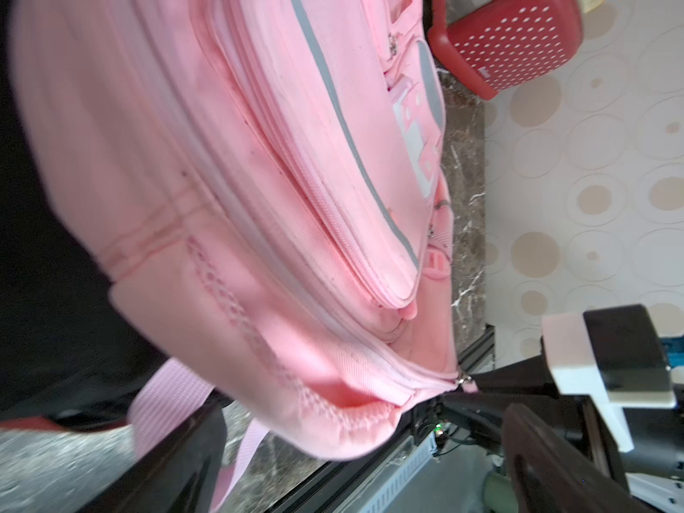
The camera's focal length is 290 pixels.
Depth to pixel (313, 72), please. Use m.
0.141 metres
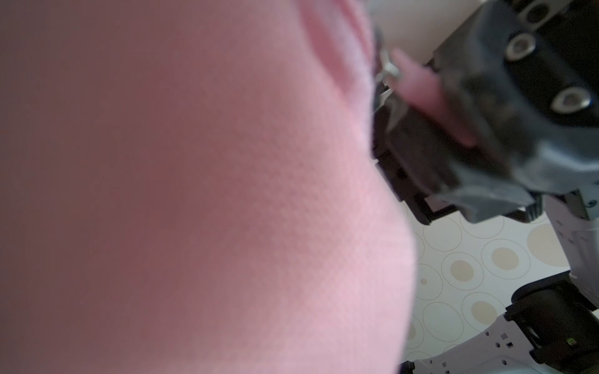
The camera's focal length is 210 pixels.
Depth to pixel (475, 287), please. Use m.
0.628 metres
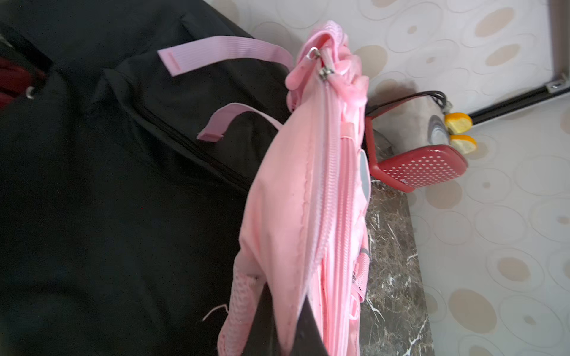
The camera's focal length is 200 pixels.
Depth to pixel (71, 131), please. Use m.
0.155 metres
